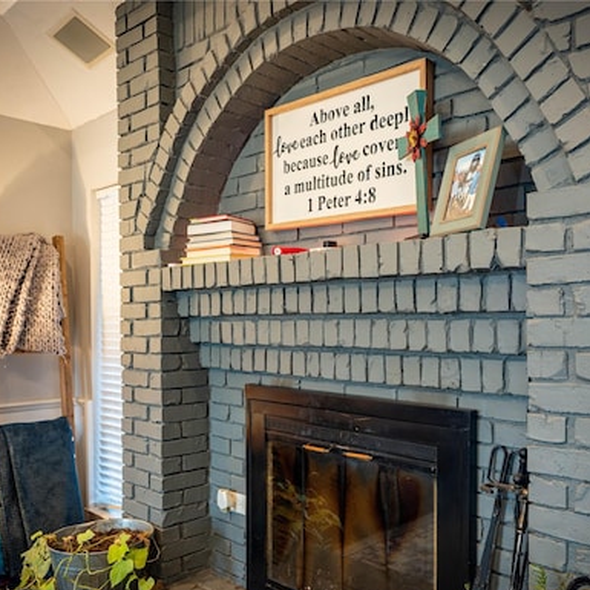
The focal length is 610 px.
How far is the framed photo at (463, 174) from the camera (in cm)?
171.6
